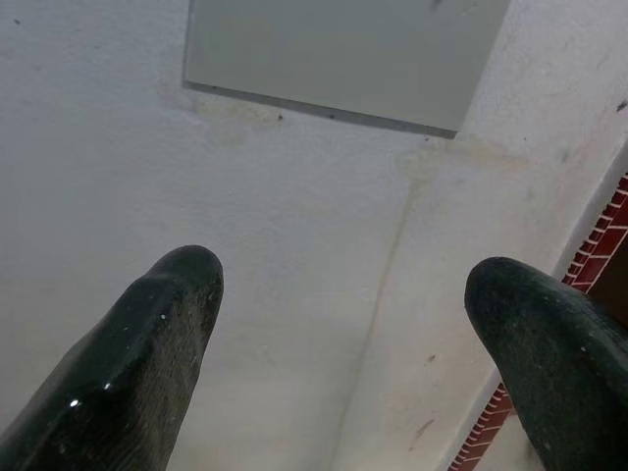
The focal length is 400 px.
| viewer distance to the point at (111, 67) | 35.3 cm |
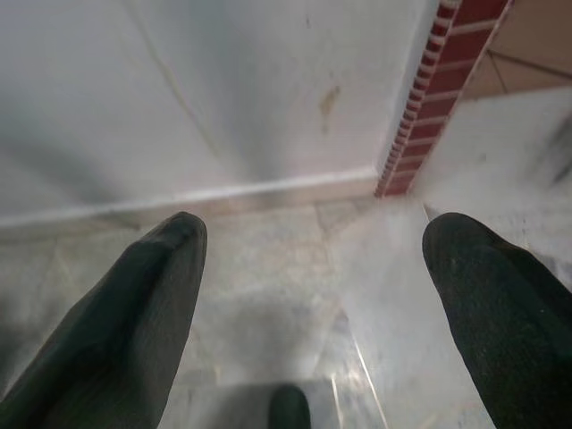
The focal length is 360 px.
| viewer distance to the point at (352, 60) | 42.9 cm |
